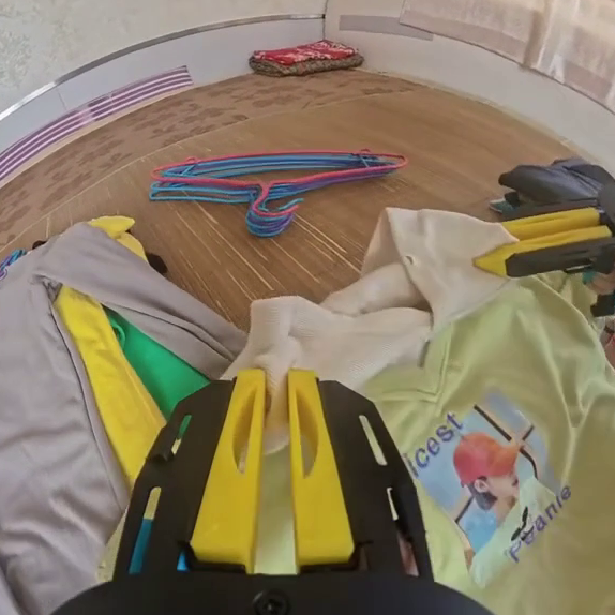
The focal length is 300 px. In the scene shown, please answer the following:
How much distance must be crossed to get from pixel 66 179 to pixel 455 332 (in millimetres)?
1113

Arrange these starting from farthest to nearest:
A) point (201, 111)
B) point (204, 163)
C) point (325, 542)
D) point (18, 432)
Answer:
point (201, 111), point (204, 163), point (18, 432), point (325, 542)

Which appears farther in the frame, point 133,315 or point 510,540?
point 133,315

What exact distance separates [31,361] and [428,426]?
0.38 m

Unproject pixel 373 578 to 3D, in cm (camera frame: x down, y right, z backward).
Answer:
(5.0, 1.4, -4.1)

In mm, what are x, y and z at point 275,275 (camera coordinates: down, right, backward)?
(-39, -38, -370)

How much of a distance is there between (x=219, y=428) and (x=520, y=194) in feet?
1.82

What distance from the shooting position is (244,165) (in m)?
0.53

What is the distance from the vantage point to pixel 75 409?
199mm

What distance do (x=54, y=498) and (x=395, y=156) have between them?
67.2 cm

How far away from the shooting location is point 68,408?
200 millimetres

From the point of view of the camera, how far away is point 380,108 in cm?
88.2

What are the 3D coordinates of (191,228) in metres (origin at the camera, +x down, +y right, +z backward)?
(-0.128, -0.178, -0.450)

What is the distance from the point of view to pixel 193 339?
0.27 metres

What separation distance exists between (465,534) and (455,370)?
139 millimetres

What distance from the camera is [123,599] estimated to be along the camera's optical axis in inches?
1.24

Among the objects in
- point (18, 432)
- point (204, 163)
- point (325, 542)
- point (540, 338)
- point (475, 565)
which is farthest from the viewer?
point (204, 163)

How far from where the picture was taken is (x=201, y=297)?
0.35m

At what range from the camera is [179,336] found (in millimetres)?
266

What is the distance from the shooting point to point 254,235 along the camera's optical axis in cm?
42.6

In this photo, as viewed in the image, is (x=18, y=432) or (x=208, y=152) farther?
(x=208, y=152)

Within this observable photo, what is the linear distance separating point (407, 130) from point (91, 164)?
3.089 ft
